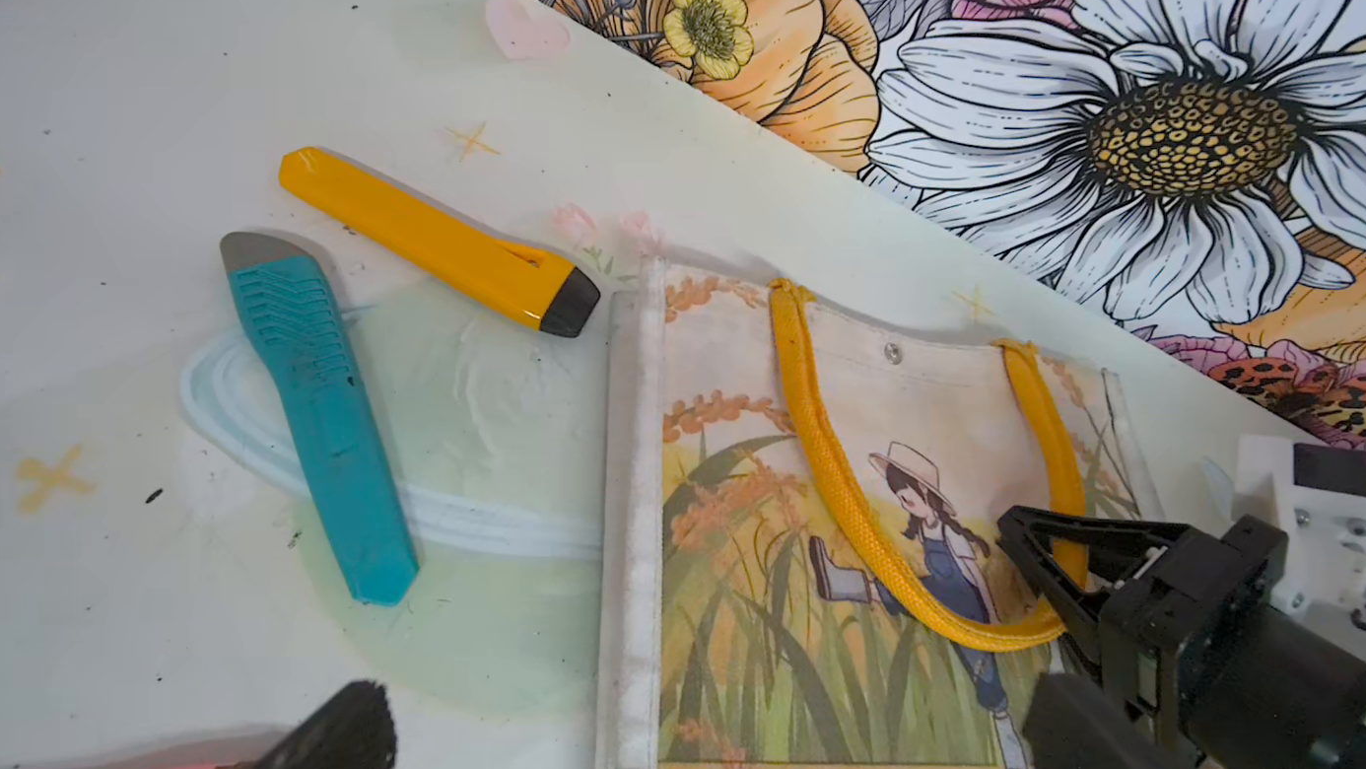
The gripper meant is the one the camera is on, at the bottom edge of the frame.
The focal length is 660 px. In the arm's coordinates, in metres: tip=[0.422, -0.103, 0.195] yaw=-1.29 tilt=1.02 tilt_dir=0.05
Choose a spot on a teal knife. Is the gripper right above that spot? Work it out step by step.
Teal knife: at (320, 418)
Spot straight below the gripper: (548, 737)
Offset right in the image ≈ -0.098 m
Offset up in the image ≈ 0.099 m
Image right, in the arm's axes = (cos(yaw), sin(yaw)) = (cos(-1.29), sin(-1.29)) = (0.277, -0.961)
Image up, in the arm's axes = (-sin(yaw), cos(yaw)) = (0.961, 0.277)
Move = offset right · image right + offset up · image up = -0.098 · (0.277, -0.961) + 0.099 · (0.961, 0.277) = (0.068, 0.122) m
Target = tip + move = (0.422, -0.103) + (0.068, 0.122) = (0.490, 0.019) m
Distance to move = √(0.068² + 0.122²) = 0.140 m
Lined up (within 0.02 m)? 0.140 ≥ 0.02, so no
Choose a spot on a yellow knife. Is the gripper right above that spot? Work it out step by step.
Yellow knife: at (433, 241)
Spot straight below the gripper: (548, 737)
Offset right in the image ≈ -0.075 m
Offset up in the image ≈ 0.185 m
Image right, in the arm's axes = (cos(yaw), sin(yaw)) = (cos(-1.29), sin(-1.29)) = (0.277, -0.961)
Image up, in the arm's axes = (-sin(yaw), cos(yaw)) = (0.961, 0.277)
Move = offset right · image right + offset up · image up = -0.075 · (0.277, -0.961) + 0.185 · (0.961, 0.277) = (0.157, 0.123) m
Target = tip + move = (0.422, -0.103) + (0.157, 0.123) = (0.579, 0.020) m
Distance to move = √(0.157² + 0.123²) = 0.199 m
Lined up (within 0.02 m)? 0.199 ≥ 0.02, so no
